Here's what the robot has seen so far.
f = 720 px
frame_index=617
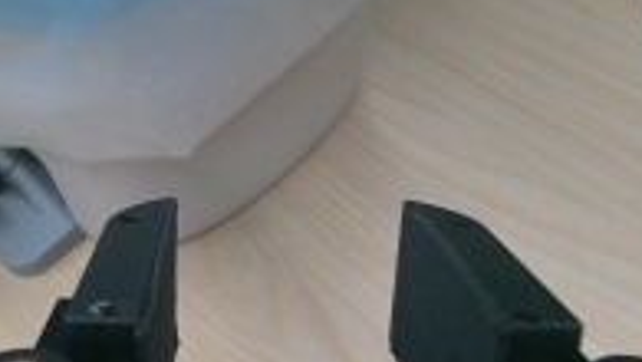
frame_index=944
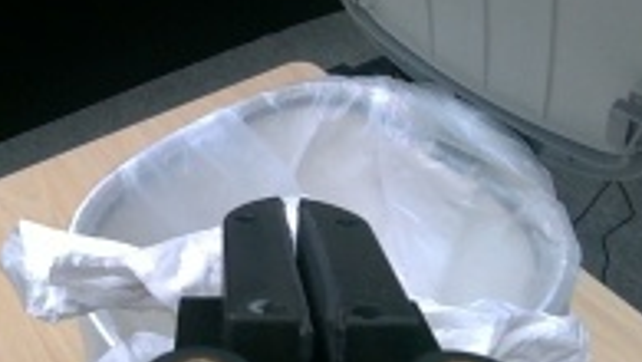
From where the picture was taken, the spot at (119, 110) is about 157.7 cm away.
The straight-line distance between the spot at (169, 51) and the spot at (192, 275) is 154.9 cm.
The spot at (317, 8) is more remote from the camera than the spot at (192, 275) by 170.0 cm.
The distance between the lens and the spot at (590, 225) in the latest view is 165.5 cm.
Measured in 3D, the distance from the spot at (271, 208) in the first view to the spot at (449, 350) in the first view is 24.1 cm.
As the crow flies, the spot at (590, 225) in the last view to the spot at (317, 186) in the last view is 137.8 cm.
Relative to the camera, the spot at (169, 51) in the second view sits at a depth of 161.2 cm.
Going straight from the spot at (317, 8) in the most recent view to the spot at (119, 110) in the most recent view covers 57.6 cm.
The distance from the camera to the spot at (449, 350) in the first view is 8.4 cm.
